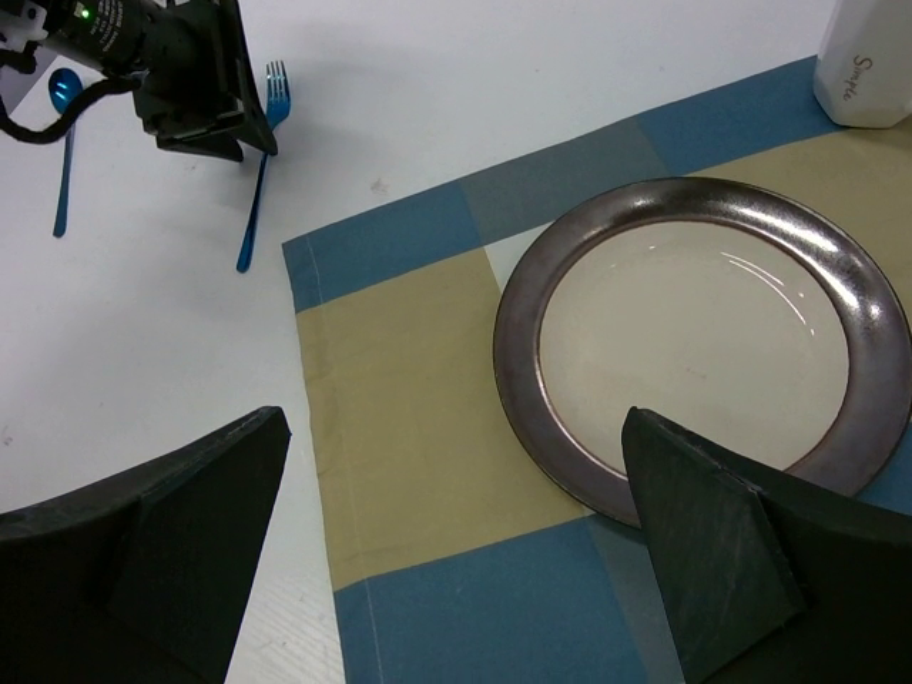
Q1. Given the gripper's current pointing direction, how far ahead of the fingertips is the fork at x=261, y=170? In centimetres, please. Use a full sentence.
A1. The remaining forward travel before the fingers are even with the fork at x=261, y=170 is 34.9 centimetres.

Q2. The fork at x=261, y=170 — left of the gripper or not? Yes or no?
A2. Yes

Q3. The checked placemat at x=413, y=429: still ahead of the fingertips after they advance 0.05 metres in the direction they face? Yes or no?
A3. Yes

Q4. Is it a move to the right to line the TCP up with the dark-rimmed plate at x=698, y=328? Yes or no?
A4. Yes

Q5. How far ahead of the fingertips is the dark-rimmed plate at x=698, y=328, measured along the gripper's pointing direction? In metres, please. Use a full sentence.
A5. The remaining forward travel before the fingers are even with the dark-rimmed plate at x=698, y=328 is 0.147 metres.

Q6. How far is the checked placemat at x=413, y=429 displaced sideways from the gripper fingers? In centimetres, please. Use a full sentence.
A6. To be in line with the checked placemat at x=413, y=429, the fingertips should slide 2.5 centimetres to the left.

